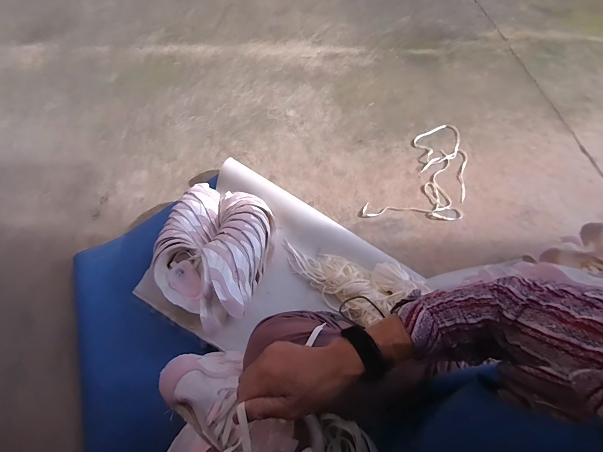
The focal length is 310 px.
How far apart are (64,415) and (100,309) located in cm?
32.9

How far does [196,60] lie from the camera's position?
1.590m

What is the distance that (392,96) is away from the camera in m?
1.452

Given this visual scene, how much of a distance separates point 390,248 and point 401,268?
142 millimetres

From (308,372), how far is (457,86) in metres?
1.630

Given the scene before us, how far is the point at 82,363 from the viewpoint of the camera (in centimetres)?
75.3

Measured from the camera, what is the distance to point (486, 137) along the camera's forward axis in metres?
1.299

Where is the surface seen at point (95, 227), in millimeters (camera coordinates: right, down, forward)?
(-717, 4, 1064)

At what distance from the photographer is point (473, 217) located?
3.523ft

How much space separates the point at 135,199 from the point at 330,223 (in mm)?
727

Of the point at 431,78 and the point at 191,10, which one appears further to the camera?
the point at 191,10

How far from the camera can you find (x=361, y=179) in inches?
45.43

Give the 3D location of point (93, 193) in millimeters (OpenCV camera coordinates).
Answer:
(-775, -120, 1142)

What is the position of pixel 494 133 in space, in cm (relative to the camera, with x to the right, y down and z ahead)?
(83.2, -40.1, 132.1)

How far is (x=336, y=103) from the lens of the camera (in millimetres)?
1458

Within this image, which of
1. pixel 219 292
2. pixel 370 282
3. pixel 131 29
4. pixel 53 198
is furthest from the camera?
pixel 131 29

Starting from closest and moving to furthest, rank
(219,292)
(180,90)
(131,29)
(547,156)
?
(219,292), (547,156), (180,90), (131,29)

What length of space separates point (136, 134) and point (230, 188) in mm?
627

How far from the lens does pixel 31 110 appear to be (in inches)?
54.35

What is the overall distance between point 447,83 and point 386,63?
1.072 ft

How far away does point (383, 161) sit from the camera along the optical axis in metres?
1.227

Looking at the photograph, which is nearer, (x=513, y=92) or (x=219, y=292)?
(x=219, y=292)

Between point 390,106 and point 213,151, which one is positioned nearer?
point 213,151
